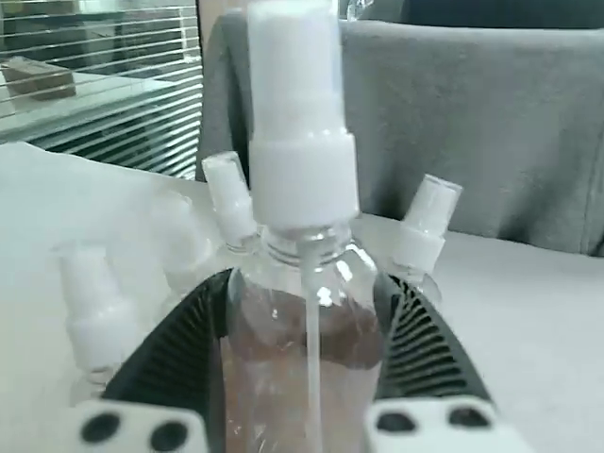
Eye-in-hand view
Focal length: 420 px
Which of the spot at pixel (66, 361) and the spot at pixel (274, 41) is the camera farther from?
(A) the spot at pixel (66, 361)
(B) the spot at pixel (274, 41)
A
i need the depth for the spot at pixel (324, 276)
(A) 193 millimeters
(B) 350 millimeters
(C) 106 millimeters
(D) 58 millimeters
C
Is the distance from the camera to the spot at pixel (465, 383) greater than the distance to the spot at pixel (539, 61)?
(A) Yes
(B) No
B
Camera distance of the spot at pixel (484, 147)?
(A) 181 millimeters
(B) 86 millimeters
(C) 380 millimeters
C
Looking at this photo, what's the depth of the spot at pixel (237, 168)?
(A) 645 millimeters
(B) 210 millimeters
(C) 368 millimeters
B
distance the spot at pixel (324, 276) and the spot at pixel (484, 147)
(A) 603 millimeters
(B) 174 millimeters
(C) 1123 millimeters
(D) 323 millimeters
D
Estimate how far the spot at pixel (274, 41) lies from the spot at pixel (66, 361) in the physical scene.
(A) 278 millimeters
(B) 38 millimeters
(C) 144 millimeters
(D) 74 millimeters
A
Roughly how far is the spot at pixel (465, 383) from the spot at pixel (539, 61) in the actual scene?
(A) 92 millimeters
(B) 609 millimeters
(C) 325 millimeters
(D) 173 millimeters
C
